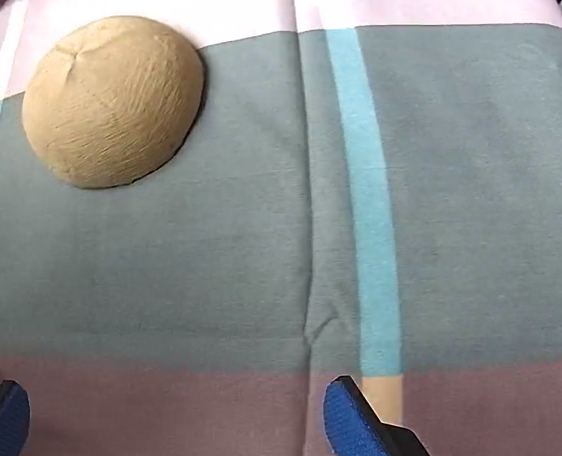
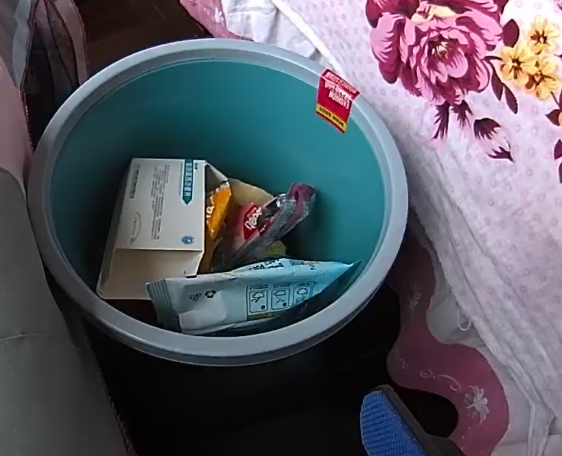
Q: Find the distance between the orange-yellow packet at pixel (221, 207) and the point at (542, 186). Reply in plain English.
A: Estimated: 8.9 inches.
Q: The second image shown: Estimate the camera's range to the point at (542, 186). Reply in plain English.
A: Approximately 10.4 inches.
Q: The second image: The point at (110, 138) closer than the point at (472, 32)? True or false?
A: false
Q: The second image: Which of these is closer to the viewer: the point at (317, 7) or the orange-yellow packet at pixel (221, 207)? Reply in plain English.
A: The orange-yellow packet at pixel (221, 207) is the nearer one.
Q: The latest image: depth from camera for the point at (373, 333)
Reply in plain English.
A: 21.3 inches from the camera.
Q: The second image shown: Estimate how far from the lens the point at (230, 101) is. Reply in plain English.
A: That's 14.1 inches.
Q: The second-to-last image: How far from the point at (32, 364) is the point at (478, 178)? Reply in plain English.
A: It comes to 8.4 inches.
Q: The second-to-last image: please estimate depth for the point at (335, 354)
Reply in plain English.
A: Estimated at 6.5 inches.
